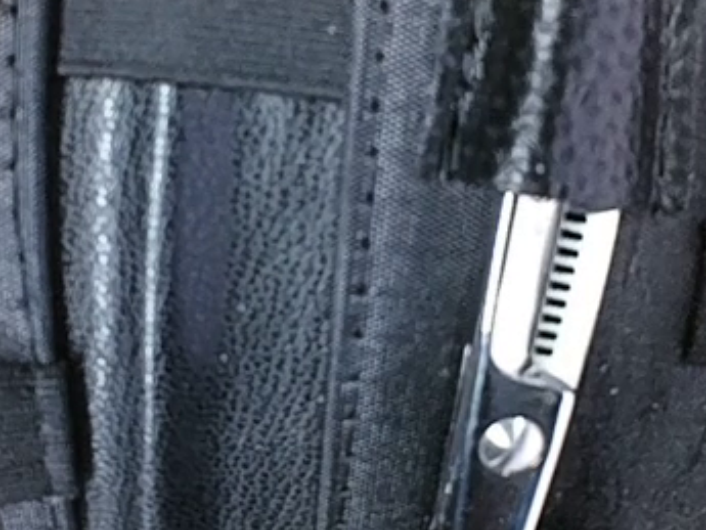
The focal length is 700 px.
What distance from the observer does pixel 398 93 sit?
6.8 centimetres

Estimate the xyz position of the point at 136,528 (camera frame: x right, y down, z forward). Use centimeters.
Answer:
(-2.8, 3.4, 8.2)

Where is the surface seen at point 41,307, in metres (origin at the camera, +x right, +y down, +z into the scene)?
(-0.034, 0.005, 0.071)

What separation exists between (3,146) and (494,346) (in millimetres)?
57

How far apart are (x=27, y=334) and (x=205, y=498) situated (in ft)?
0.097

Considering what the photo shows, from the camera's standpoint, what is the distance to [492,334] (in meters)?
0.074

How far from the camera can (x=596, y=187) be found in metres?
0.066

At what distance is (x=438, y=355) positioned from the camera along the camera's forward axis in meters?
0.077

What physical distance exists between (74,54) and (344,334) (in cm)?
4.2

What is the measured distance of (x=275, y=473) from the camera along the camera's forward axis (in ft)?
0.265

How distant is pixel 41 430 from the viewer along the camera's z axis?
7.4cm

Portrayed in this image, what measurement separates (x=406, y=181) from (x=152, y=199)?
0.027m

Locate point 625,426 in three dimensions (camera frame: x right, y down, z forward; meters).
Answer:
(0.033, 0.020, 0.079)

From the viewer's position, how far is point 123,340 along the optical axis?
0.075 metres

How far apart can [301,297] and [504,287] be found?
0.022 metres

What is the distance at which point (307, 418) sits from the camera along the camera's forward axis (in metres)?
0.079

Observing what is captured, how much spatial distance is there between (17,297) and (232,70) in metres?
0.034

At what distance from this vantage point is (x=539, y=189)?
0.066m
